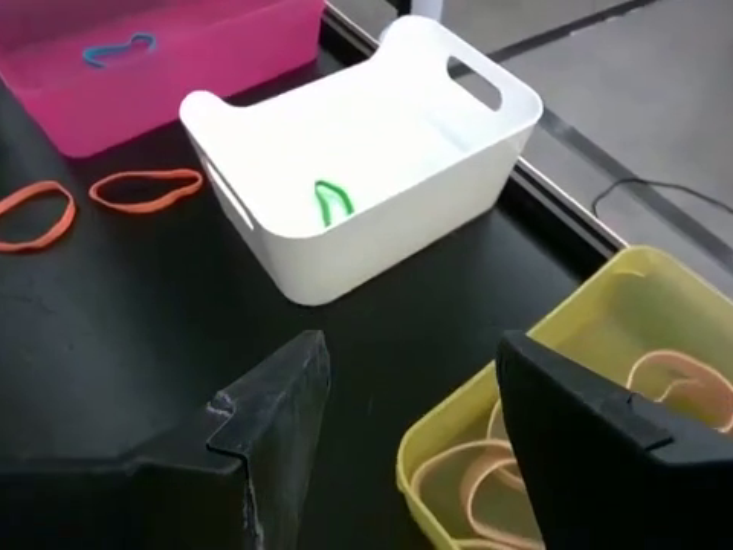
Q: Turning the camera which way, right or left, would fail to move the magenta basket at (x=231, y=43) toward the centre of the frame?
A) right B) left
A: A
Q: If the hand sits mid-frame, which side of it, left or right, has more room to spare because of the yellow basket at (x=645, y=307)?
A) right B) left
A: B
